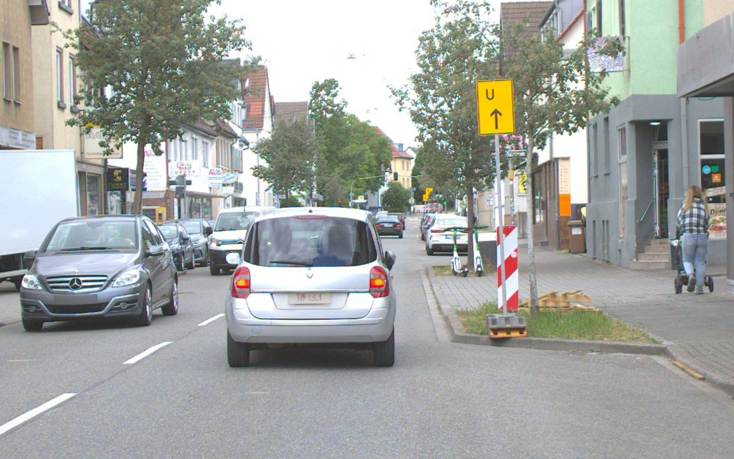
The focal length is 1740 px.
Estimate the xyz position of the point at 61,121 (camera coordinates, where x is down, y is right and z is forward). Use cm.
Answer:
(-325, -927, 5260)

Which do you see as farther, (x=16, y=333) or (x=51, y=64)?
(x=51, y=64)

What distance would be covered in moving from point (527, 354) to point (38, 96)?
32181mm

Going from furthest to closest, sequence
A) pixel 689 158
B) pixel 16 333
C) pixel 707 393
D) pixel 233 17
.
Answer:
1. pixel 233 17
2. pixel 689 158
3. pixel 16 333
4. pixel 707 393

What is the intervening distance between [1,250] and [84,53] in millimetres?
20969

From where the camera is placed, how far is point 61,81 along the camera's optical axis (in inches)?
2073

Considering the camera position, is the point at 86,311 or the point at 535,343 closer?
the point at 535,343

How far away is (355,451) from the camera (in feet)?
35.9

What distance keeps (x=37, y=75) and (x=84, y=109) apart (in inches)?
272

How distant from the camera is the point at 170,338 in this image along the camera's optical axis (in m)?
20.9

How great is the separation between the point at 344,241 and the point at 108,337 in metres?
5.96

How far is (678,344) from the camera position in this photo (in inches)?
726

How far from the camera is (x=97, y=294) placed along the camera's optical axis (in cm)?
2407

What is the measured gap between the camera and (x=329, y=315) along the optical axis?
52.9 feet

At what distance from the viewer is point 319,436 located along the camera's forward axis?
11894 millimetres

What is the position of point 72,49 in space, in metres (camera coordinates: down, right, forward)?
(-5.51, -9.06, 53.47)

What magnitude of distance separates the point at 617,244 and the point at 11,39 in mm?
16800

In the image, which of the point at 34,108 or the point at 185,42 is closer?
the point at 185,42

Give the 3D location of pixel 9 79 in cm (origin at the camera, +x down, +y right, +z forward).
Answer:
(-387, -927, 4504)

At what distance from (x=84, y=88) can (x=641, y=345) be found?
38.6m

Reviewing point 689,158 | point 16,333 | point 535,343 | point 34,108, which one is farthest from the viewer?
point 34,108

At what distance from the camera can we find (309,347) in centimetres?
1677

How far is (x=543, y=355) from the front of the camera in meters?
18.5
